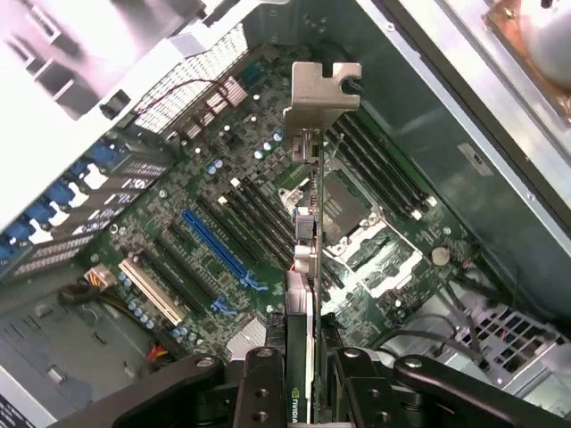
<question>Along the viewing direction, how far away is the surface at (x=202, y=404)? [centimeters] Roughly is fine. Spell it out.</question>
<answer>Nine centimetres</answer>
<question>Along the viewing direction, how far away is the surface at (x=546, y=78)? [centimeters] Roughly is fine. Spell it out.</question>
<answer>Thirty-seven centimetres</answer>
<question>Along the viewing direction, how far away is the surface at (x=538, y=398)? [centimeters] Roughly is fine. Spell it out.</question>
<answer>Thirty centimetres</answer>
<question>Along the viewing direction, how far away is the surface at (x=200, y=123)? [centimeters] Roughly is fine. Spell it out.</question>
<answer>Thirty-four centimetres</answer>
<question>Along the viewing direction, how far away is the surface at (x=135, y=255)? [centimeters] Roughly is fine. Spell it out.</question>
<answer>Thirty-six centimetres</answer>
